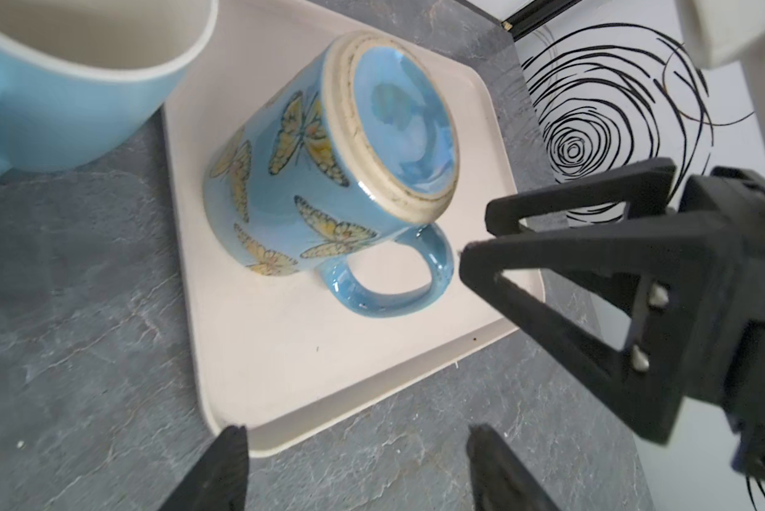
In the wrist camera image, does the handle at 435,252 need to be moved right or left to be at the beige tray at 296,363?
Left.
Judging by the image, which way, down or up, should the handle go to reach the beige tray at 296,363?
Down.
